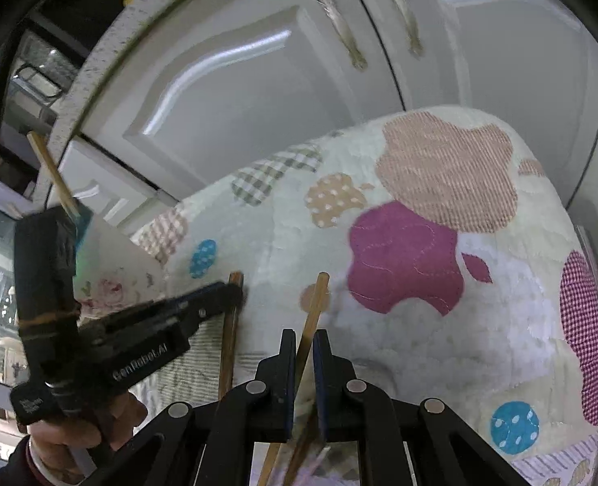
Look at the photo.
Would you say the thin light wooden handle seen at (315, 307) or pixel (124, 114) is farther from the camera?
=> Pixel (124, 114)
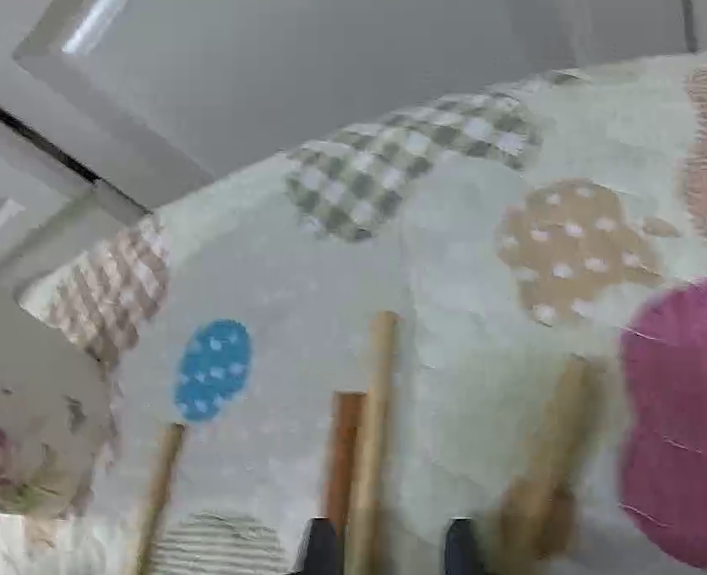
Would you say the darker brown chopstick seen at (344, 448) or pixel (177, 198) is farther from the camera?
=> Pixel (177, 198)
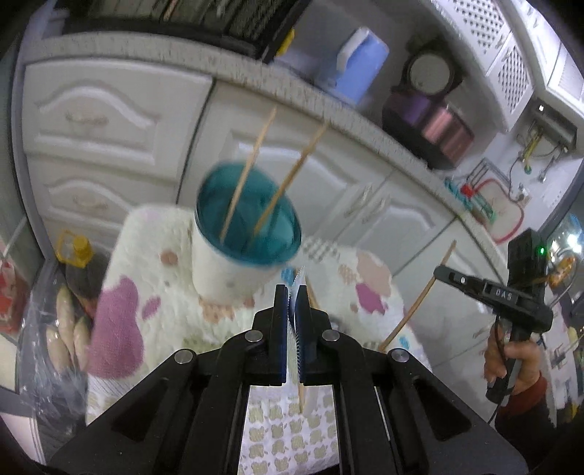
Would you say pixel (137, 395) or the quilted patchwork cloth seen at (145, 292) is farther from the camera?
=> The quilted patchwork cloth seen at (145, 292)
